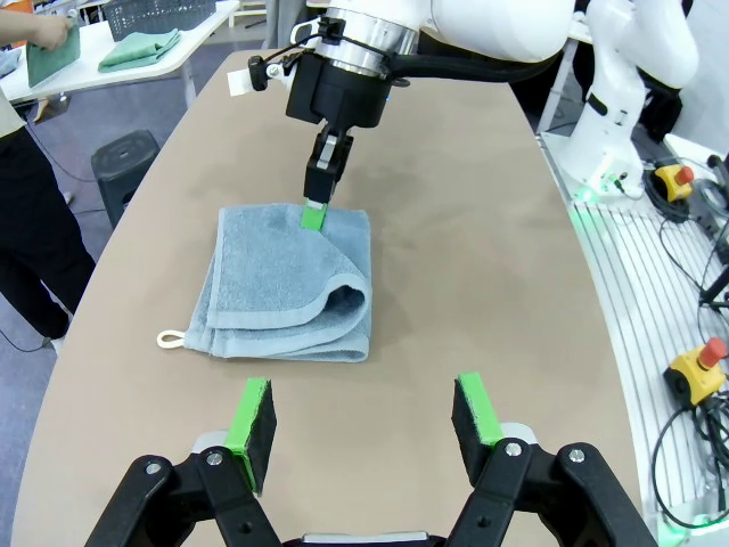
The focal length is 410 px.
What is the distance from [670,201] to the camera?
767mm

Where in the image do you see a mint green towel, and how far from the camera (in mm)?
[137, 48], 762 mm

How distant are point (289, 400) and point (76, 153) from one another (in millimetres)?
2587

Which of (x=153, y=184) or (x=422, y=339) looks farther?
(x=153, y=184)

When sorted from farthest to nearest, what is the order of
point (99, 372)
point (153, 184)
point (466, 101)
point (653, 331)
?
point (466, 101) > point (653, 331) > point (153, 184) > point (99, 372)

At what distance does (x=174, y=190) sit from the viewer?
50.7 cm

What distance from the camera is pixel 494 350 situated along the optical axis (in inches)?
15.35

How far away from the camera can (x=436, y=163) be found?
56.2 centimetres

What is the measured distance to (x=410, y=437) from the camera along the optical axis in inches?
13.19

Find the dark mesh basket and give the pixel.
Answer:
[160, 14]

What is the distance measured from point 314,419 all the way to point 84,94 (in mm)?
3507

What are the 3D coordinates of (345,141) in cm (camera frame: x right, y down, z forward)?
(-1.7, -13.2, 37.8)

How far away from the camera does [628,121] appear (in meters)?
0.65

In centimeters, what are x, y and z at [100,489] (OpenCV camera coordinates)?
(-23.2, 18.4, 28.0)

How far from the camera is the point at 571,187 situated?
761mm

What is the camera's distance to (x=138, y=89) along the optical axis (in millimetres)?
2493

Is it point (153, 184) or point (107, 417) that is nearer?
point (107, 417)

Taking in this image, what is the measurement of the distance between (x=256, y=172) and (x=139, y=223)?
0.17 metres

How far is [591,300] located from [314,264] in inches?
12.54
